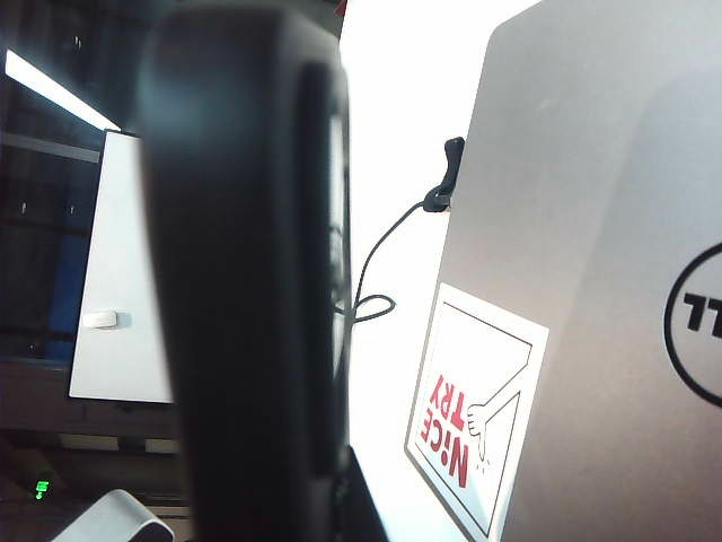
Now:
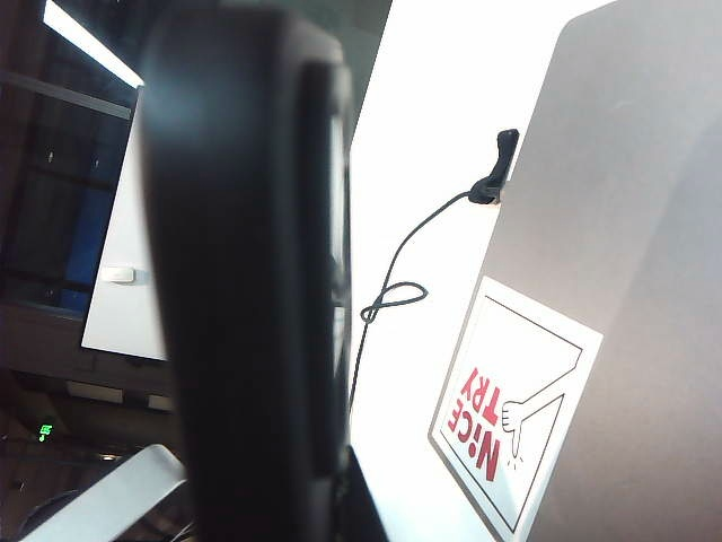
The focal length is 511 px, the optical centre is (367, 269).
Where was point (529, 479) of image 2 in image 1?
[497, 481]
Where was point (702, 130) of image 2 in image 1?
[617, 120]
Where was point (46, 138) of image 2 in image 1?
[17, 189]
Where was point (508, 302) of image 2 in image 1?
[464, 306]
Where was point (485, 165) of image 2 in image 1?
[437, 174]
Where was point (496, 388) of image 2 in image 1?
[461, 393]
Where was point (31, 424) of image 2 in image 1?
[26, 482]
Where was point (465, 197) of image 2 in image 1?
[420, 206]
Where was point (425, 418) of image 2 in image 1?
[400, 431]
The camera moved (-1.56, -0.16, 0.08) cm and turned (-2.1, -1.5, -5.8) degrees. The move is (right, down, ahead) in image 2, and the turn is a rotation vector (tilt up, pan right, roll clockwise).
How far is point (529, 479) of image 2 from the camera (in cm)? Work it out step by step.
Match in image 1: (497, 481)
Lens distortion: small
With the camera's turn undone = (497, 481) rotated by (2.1, 1.5, 5.8) degrees = (488, 473)
Parallax in x = 488 − 529 = -41 px
Pixels from centre = 488 − 367 = 121 px
Depth = (focal length × move right − pixels from centre × move ahead) ÷ parallax = (511 × (-1.56) − 121 × 0.08) ÷ (-41) = (-797.16 − 9.68) ÷ (-41) = -806.84 ÷ (-41) = 19.7 cm
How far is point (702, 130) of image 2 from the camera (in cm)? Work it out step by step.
Match in image 1: (617, 120)
Lens distortion: small
With the camera's turn undone = (617, 120) rotated by (2.1, 1.5, 5.8) degrees = (652, 125)
Parallax in x = 652 − 702 = -50 px
Pixels from centre = 652 − 367 = 285 px
Depth = (focal length × move right − pixels from centre × move ahead) ÷ parallax = (511 × (-1.56) − 285 × 0.08) ÷ (-50) = (-797.16 − 22.8) ÷ (-50) = -819.96 ÷ (-50) = 16.4 cm
